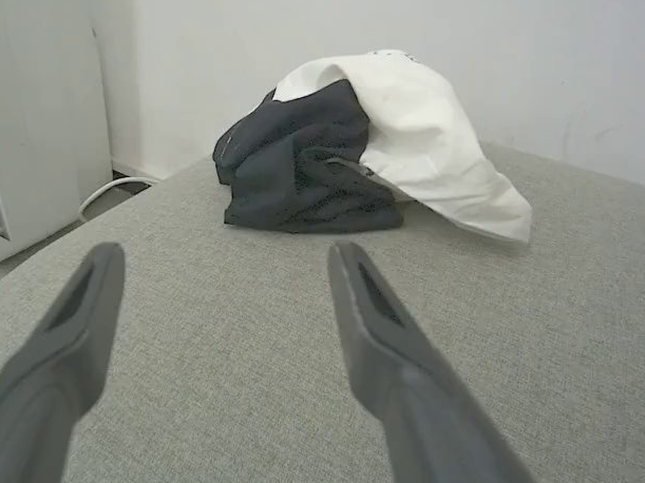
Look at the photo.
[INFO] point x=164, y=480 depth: 226 mm.
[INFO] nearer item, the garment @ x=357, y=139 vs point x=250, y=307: Point x=250, y=307.
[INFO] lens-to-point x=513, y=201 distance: 336 mm.
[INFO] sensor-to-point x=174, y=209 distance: 394 mm.
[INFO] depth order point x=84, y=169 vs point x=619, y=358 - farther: Point x=84, y=169.
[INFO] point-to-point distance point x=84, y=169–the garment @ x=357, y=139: 855 mm.
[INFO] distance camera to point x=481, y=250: 355 mm.
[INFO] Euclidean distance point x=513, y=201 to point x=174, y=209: 238 mm.
